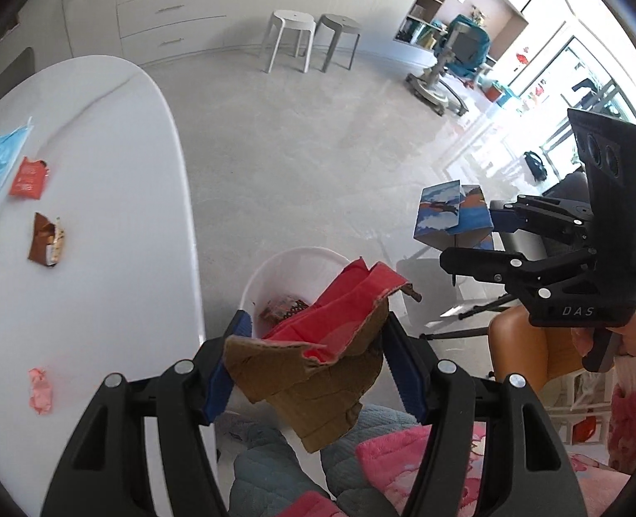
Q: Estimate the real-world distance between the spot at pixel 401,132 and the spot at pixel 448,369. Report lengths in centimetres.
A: 183.7 centimetres.
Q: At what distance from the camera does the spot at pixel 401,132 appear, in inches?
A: 61.8 inches.
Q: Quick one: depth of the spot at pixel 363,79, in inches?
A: 67.5 inches.
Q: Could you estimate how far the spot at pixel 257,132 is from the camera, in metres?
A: 1.217 metres.
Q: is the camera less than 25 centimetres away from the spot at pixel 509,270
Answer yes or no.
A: Yes.
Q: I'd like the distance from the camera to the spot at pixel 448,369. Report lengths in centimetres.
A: 7.0 centimetres.
